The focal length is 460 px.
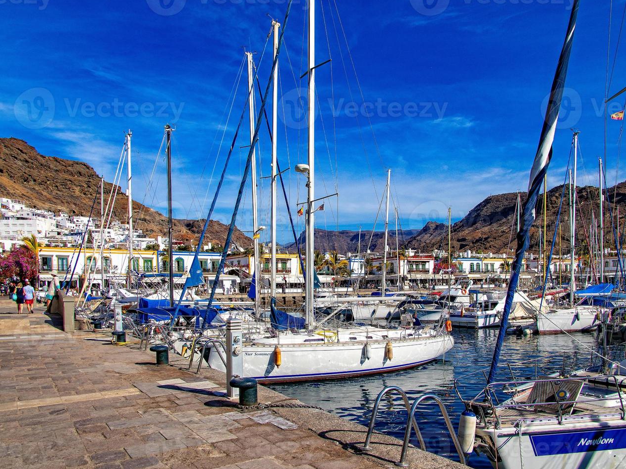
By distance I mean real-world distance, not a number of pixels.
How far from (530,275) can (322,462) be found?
7895 centimetres

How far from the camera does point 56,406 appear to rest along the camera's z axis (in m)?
8.44

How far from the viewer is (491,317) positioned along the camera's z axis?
37.3 meters

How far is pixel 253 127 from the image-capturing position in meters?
26.0

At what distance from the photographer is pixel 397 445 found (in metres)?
6.23

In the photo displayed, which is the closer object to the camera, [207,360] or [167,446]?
[167,446]

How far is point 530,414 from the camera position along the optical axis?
8398 millimetres

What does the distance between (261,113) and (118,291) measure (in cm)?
2675

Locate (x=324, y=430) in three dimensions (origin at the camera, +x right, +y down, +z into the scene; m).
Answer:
(0.18, 2.94, 6.81)

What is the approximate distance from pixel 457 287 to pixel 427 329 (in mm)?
32965

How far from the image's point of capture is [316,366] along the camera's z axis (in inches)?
648

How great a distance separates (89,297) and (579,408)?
35685 mm

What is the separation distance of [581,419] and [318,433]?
4.87 m

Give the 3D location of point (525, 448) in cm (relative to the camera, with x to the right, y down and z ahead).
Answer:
(360, 364, 757)

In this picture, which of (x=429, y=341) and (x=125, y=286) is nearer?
(x=429, y=341)

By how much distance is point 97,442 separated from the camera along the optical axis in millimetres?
6514

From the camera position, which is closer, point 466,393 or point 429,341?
point 466,393

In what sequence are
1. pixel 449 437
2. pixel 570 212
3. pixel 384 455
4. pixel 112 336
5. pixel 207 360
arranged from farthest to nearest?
pixel 570 212 → pixel 112 336 → pixel 207 360 → pixel 449 437 → pixel 384 455

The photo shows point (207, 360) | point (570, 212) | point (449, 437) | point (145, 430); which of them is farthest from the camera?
point (570, 212)

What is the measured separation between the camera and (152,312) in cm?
2363

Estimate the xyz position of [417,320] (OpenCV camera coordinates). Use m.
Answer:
(8.05, 6.59, 34.68)

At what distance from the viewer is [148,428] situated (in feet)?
23.1

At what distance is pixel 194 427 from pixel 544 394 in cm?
682
